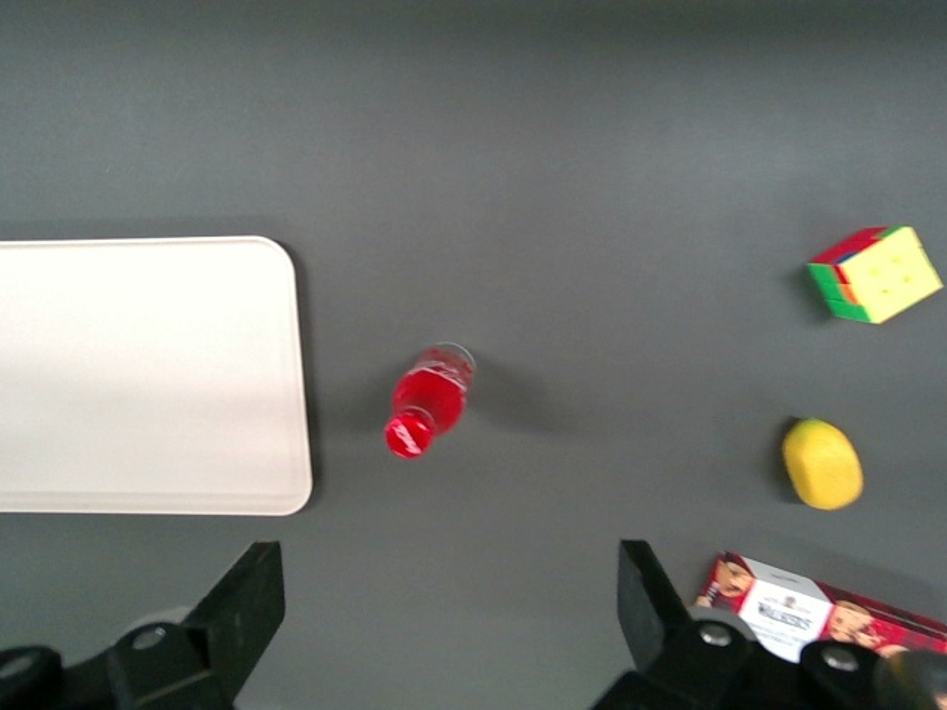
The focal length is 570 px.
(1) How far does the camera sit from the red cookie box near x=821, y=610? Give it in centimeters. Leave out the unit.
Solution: 51.4
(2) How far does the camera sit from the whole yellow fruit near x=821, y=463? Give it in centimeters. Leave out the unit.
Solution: 48.2
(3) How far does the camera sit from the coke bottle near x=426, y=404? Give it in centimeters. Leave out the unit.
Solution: 38.3
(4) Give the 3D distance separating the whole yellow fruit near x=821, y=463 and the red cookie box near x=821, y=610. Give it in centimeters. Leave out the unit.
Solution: 14.5
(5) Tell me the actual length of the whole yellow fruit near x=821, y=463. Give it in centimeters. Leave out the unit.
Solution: 8.1
